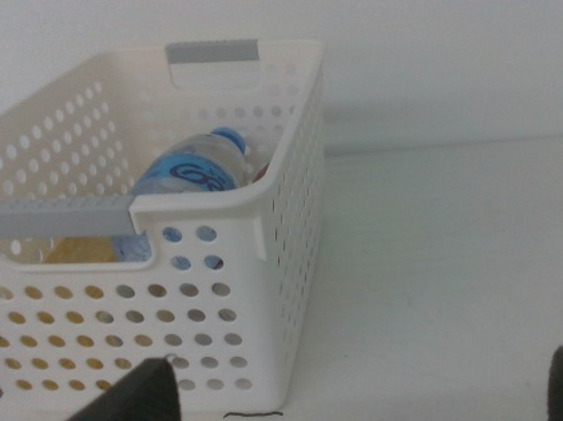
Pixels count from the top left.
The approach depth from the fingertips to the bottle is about 0.261 meters.
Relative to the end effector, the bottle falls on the left.
